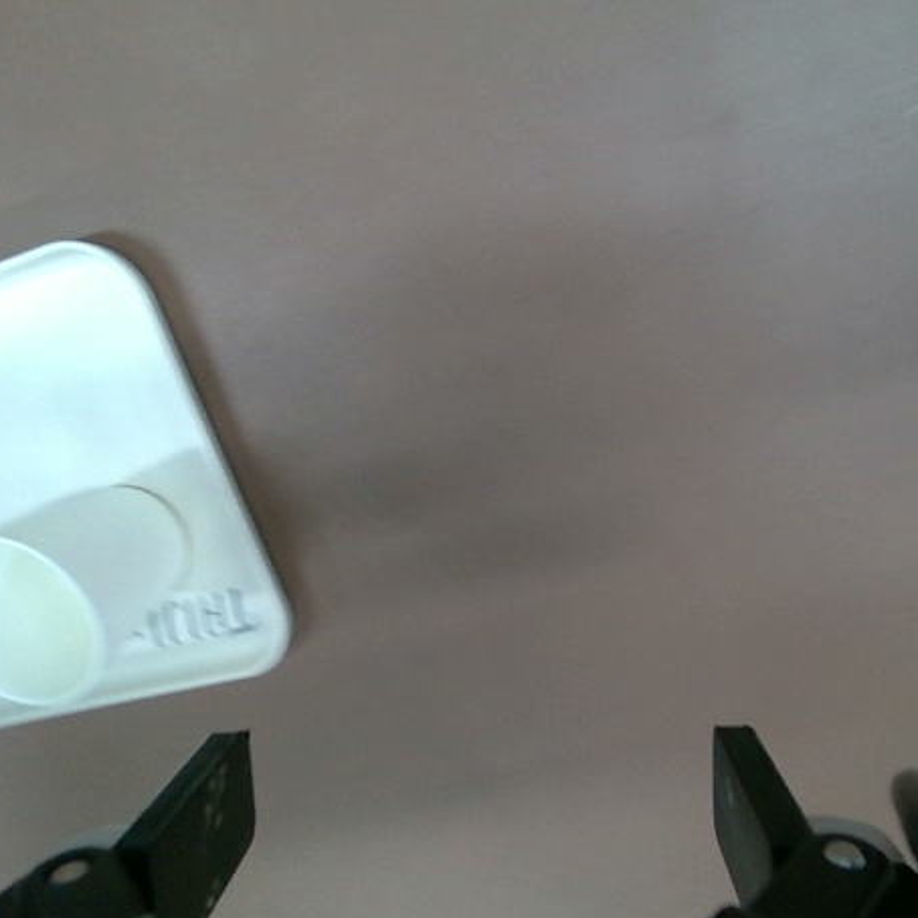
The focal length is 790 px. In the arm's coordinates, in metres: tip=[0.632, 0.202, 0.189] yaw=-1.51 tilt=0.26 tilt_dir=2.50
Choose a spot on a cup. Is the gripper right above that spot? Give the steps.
Cup: at (29, 599)
Spot straight below the gripper: (580, 456)
Offset right in the image ≈ -0.219 m
Offset up in the image ≈ -0.045 m
Image right, in the arm's axes = (cos(yaw), sin(yaw)) = (cos(-1.51), sin(-1.51)) = (0.061, -0.998)
Image up, in the arm's axes = (-sin(yaw), cos(yaw)) = (0.998, 0.061)
Move = offset right * image right + offset up * image up = -0.219 * (0.061, -0.998) + (-0.045) * (0.998, 0.061) = (-0.058, 0.216) m
New position = tip + move = (0.632, 0.202) + (-0.058, 0.216) = (0.574, 0.418) m
Length of the move = sqrt((-0.058)^2 + 0.216^2) = 0.224 m
Lined up (within 0.02 m)? 0.224 >= 0.02, so no
